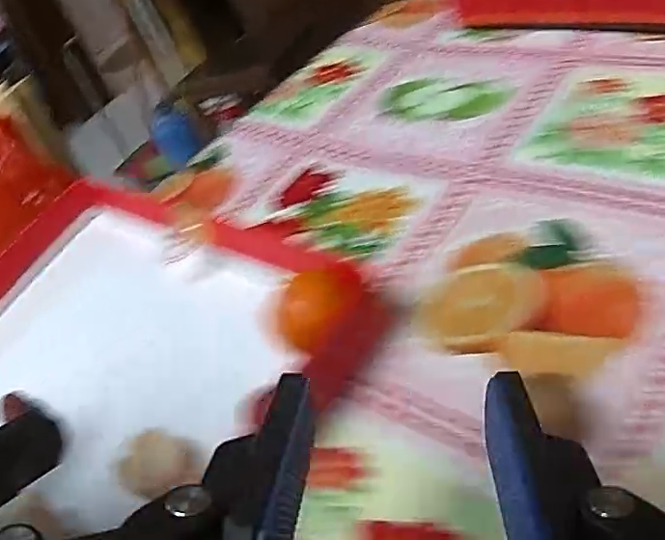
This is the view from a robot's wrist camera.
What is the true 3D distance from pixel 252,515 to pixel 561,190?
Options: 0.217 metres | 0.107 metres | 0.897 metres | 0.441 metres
0.217 metres
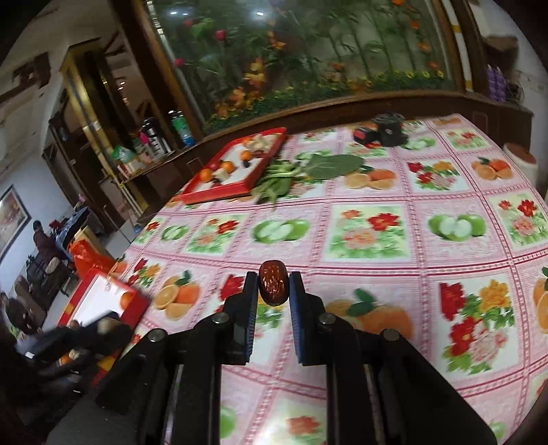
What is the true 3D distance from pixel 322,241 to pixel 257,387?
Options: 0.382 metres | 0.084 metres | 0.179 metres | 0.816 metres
0.179 metres
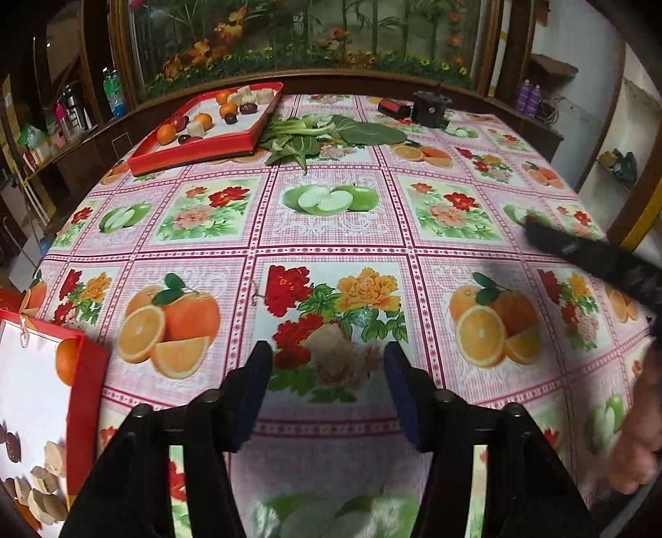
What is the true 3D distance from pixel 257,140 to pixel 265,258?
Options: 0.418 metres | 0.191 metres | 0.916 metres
0.191 metres
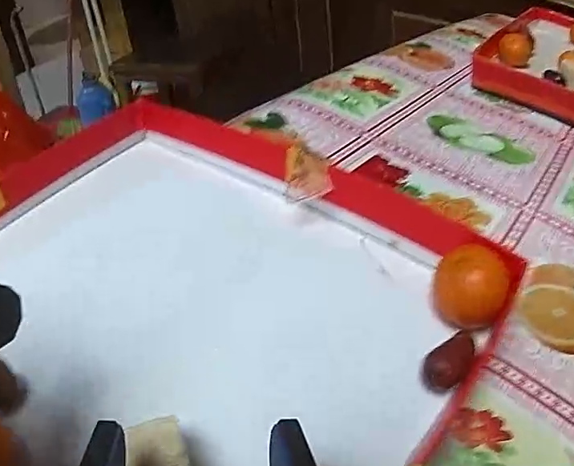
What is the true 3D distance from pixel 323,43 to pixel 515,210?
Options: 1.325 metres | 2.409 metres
1.325 metres
